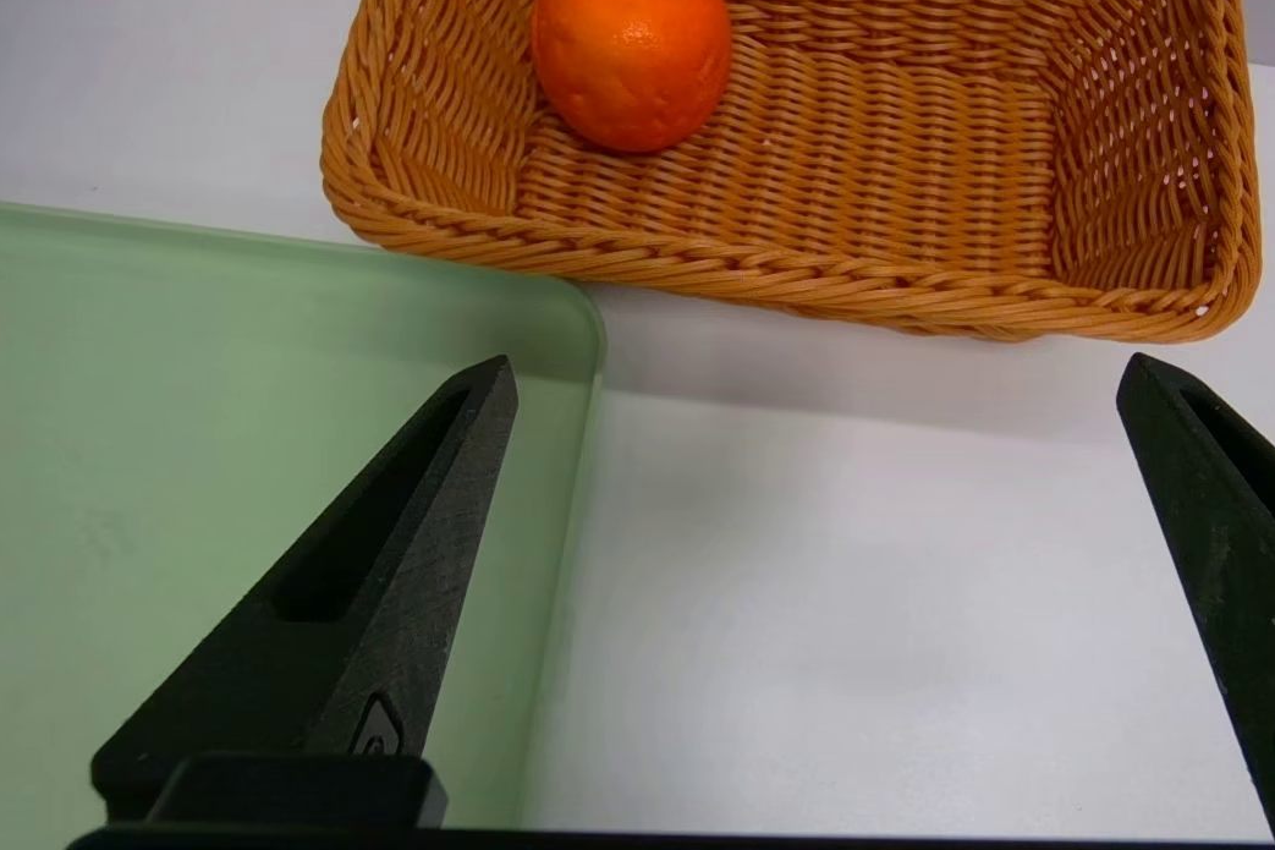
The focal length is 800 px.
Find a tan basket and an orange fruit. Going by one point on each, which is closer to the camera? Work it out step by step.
Tan basket: at (965, 169), depth ~ 34.0 cm
Orange fruit: at (633, 34), depth ~ 27.0 cm
Comparison: 27.0 < 34.0
Closer: orange fruit
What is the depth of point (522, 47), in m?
0.326
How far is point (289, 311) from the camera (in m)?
0.314
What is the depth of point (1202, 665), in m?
0.298
